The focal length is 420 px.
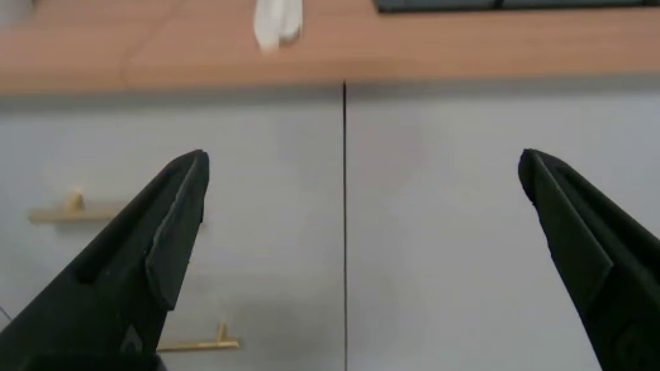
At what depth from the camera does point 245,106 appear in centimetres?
31.9

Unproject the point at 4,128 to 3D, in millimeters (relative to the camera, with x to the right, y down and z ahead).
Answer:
(-249, -44, 317)

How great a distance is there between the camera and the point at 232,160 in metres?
0.356

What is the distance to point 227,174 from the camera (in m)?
0.367

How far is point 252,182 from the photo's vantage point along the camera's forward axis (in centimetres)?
37.6

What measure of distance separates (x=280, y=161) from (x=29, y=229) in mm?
254

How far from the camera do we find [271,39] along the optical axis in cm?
30.4

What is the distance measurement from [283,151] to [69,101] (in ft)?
0.536

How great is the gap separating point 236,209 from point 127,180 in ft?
0.322

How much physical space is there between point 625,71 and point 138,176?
1.317ft

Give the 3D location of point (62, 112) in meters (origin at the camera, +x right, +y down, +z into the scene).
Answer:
(-0.201, -0.055, 0.311)

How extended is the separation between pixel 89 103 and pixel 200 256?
0.199 meters

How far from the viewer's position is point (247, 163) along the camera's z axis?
0.360 metres

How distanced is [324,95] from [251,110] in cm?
5.8

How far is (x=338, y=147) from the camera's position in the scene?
0.355m

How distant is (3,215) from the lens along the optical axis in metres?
0.381

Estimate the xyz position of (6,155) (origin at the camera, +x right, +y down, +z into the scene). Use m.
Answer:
(-0.259, -0.025, 0.334)

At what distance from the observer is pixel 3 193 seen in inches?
14.21
